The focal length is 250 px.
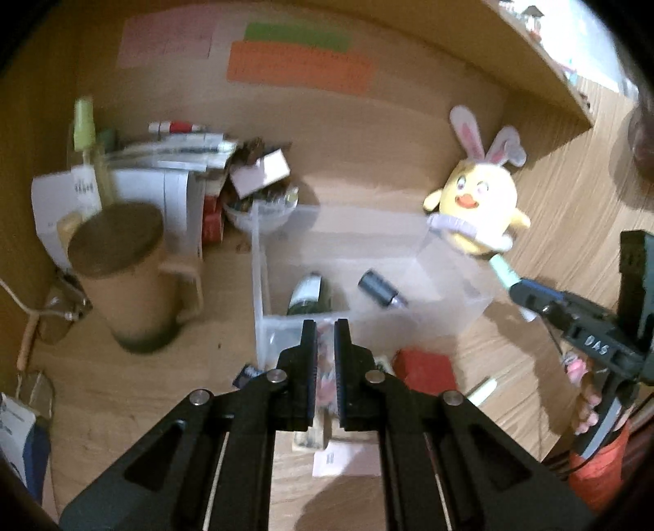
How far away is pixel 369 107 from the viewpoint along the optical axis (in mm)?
338

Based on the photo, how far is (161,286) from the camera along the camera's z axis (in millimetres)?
166

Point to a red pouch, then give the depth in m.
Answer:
(425, 368), 0.208 m

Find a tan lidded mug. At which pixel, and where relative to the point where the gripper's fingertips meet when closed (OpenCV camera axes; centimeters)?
[126, 274], offset (-13.5, -2.8, -0.1)

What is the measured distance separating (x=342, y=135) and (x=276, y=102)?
0.386ft

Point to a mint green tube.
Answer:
[502,268]

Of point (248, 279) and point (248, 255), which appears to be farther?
point (248, 255)

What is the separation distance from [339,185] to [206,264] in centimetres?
25.7

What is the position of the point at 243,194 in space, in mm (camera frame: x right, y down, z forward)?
(-107, -90, 300)

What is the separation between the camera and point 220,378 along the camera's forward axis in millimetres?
192

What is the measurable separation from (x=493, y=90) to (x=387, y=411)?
581 millimetres

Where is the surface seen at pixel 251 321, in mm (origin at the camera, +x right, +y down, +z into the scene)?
(-78, 59, 247)

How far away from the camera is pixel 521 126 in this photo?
33.5 cm

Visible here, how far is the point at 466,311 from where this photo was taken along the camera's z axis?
0.24m

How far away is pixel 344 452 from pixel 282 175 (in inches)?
12.30

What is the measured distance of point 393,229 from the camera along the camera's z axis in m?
0.34

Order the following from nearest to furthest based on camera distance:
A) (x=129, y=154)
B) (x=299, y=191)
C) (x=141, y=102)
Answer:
(x=129, y=154) < (x=141, y=102) < (x=299, y=191)

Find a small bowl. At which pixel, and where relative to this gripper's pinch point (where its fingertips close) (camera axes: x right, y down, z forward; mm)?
[240, 218], offset (-111, -93, 174)

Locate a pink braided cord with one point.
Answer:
[324, 368]

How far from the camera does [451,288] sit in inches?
12.34

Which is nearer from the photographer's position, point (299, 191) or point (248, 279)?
point (248, 279)

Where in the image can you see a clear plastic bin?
[458,323]

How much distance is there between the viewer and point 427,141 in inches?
15.79
